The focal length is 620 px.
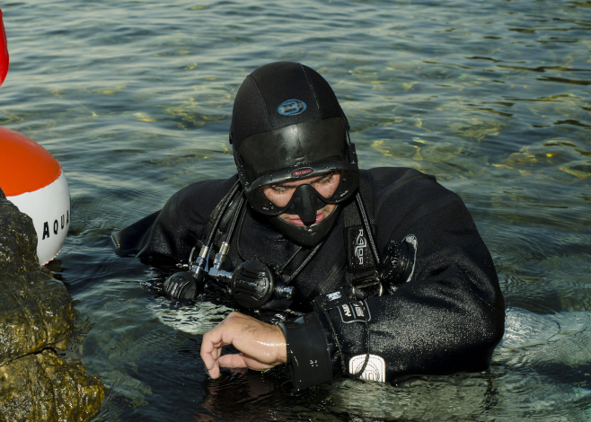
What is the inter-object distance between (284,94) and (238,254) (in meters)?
1.02

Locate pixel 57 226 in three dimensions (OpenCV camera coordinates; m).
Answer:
(-1.36, 0.09, 3.52)

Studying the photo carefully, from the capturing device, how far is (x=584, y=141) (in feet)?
20.5

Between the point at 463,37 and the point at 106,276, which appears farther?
the point at 463,37

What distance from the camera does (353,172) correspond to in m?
2.80

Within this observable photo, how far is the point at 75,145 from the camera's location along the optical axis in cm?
628

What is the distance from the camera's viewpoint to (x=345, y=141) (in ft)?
9.53

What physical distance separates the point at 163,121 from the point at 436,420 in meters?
5.27

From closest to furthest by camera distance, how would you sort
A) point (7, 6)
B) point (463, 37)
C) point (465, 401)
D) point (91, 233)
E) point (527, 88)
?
point (465, 401), point (91, 233), point (527, 88), point (463, 37), point (7, 6)

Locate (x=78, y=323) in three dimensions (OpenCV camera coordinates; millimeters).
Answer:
(-1152, 598, 3266)

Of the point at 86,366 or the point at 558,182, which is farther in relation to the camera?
the point at 558,182

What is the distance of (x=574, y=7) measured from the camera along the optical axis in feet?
40.1

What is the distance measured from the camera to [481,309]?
2.41 meters

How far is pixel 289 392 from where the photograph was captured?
2.67 m

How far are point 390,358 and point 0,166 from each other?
88.7 inches

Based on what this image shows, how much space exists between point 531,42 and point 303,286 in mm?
8158

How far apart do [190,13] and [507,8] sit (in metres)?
6.24

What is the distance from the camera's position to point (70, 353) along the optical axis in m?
2.95

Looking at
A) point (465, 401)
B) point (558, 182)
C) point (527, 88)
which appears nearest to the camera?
point (465, 401)

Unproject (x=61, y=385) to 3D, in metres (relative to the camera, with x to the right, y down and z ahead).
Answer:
(-0.88, 0.66, 2.31)

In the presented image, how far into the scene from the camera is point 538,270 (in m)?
4.06

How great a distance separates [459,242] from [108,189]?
3.63m
